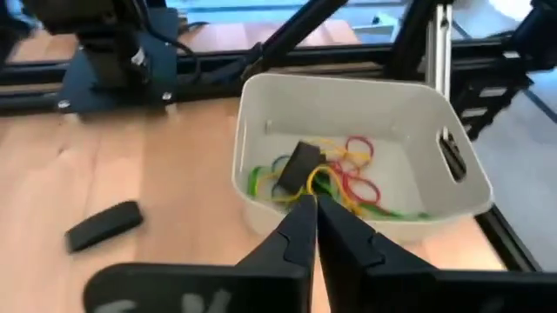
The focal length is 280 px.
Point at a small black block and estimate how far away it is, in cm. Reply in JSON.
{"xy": [103, 225], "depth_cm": 23.9}
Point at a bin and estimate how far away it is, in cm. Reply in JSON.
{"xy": [357, 104], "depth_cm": 29.7}
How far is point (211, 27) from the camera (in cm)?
45.2
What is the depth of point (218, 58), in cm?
37.6
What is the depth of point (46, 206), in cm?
25.9
